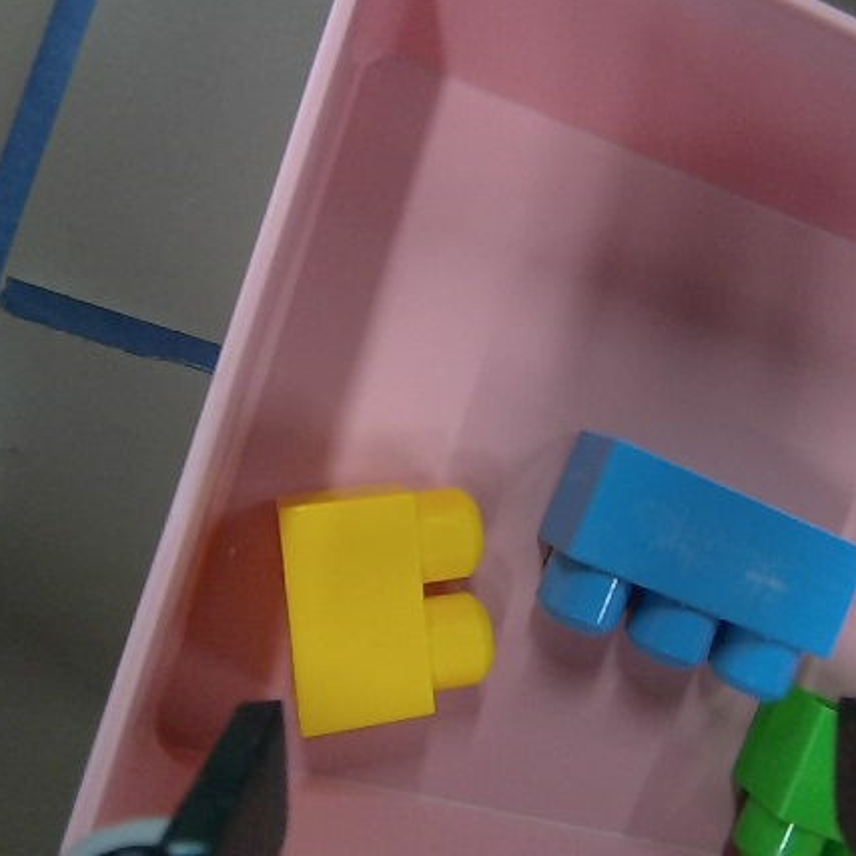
(1) Is the blue brick near (x=710, y=566) too wide to fit between gripper fingers opened all the way to 3 cm?
a. No
b. Yes
Solution: b
(2) Hey, the place where the blue brick near (x=710, y=566) is: how would the yellow brick near (x=365, y=618) have to move to get there, in the camera's left/right, up/down and forward/back?
a. 10 cm to the left, 1 cm up, 3 cm forward
b. 10 cm to the right, 1 cm up, 3 cm forward
Solution: b
(3) With respect to the image's vertical axis, is the blue brick near (x=710, y=566) displaced down or up from the green brick near (x=810, y=766)?
a. up
b. down
Solution: a
